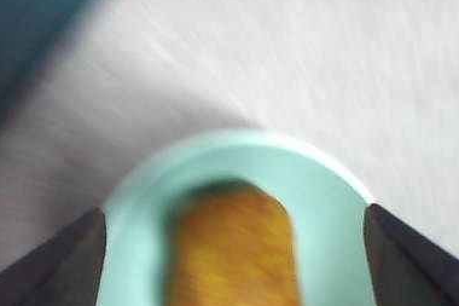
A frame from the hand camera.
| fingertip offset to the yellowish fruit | 2 millimetres to the left, 64 millimetres down, 60 millimetres forward |
